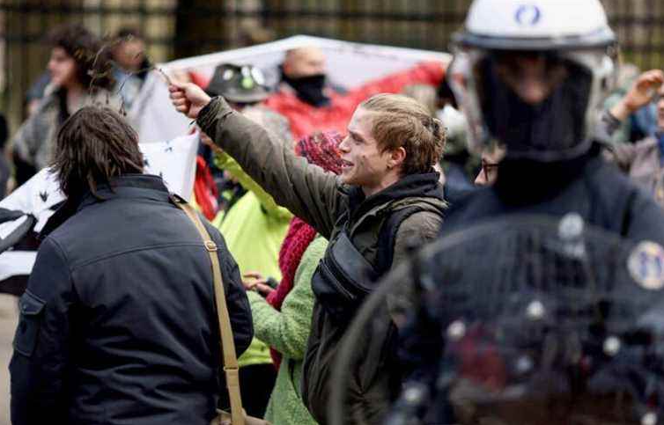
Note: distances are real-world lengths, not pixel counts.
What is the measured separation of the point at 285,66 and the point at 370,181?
895 centimetres

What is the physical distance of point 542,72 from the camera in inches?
226

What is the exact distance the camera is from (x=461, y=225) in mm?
6023

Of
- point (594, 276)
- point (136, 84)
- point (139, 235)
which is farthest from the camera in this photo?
point (136, 84)

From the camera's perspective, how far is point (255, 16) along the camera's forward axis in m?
28.2

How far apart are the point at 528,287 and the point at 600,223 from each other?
1.77ft

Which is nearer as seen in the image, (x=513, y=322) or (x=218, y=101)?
(x=513, y=322)

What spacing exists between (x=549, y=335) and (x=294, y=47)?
40.2 feet

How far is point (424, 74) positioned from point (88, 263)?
33.2ft

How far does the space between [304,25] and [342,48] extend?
14103 millimetres

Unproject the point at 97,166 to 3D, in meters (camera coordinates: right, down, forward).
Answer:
(-0.68, -0.13, 8.83)

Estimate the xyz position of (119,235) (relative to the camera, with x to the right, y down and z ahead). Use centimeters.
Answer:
(-60, 6, 863)

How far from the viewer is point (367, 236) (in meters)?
8.51

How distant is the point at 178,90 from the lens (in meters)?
8.95

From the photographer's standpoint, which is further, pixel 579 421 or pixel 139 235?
pixel 139 235

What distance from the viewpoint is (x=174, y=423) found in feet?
28.3

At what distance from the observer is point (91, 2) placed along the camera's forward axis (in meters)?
29.7

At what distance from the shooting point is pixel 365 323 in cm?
517

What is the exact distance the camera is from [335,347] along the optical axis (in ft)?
27.9

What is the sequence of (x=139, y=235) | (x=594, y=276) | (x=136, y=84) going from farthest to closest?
(x=136, y=84) → (x=139, y=235) → (x=594, y=276)

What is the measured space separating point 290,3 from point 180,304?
27.6 metres

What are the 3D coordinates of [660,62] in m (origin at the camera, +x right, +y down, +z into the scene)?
(3.36, -1.54, 31.12)

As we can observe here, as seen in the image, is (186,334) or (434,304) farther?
(186,334)
